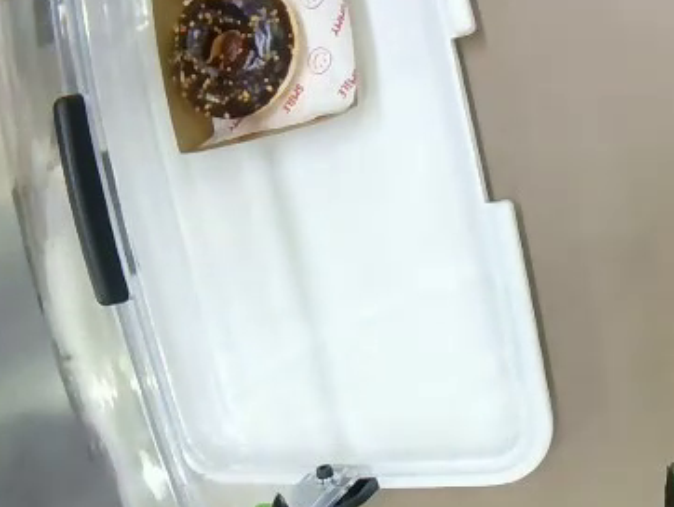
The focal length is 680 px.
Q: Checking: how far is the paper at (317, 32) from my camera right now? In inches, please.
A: About 16.7 inches from the camera.
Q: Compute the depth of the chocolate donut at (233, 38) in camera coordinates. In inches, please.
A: 16.8 inches.
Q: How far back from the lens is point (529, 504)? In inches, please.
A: Estimated at 17.0 inches.
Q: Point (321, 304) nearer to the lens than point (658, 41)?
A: No
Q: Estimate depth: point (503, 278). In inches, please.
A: Maybe 15.2 inches.
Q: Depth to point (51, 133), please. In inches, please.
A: 11.3 inches or so.
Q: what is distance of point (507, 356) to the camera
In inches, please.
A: That's 16.0 inches.
